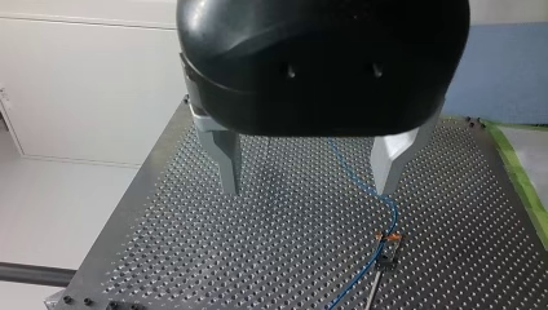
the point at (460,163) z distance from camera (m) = 0.900
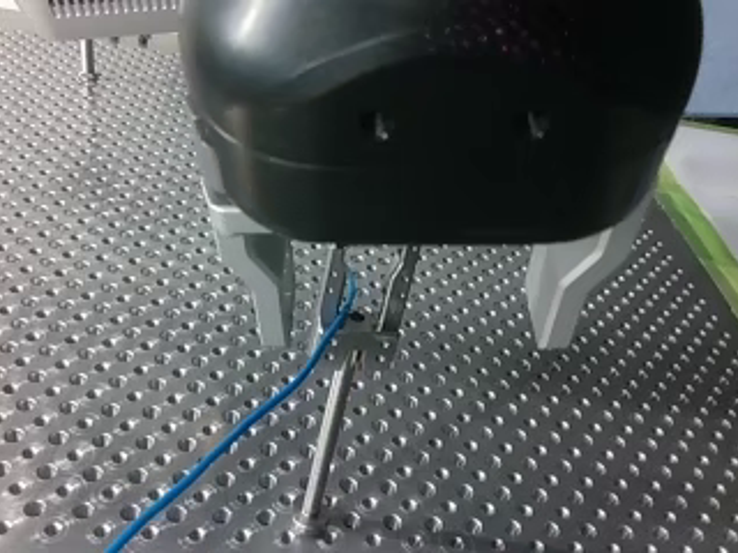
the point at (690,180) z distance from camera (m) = 0.749
